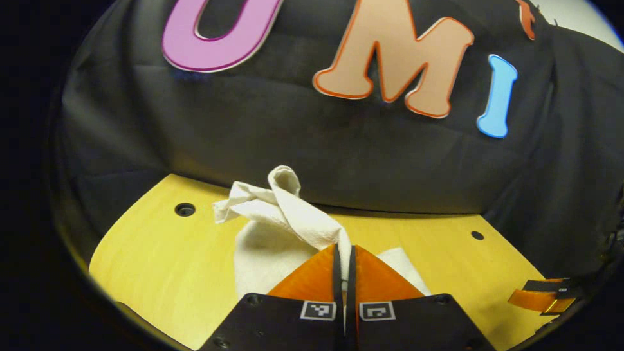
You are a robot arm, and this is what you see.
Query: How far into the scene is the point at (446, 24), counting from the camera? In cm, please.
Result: Close to 22.1 centimetres.
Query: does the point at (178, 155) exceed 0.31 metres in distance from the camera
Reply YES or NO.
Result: YES
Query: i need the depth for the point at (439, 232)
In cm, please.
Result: Maybe 48.4 centimetres.
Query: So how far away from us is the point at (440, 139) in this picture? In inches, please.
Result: Depth: 15.2 inches.
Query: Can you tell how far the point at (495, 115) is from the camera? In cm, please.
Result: Looks like 33.8 centimetres.
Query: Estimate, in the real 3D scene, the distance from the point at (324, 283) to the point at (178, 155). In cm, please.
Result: That's roughly 50.6 centimetres.
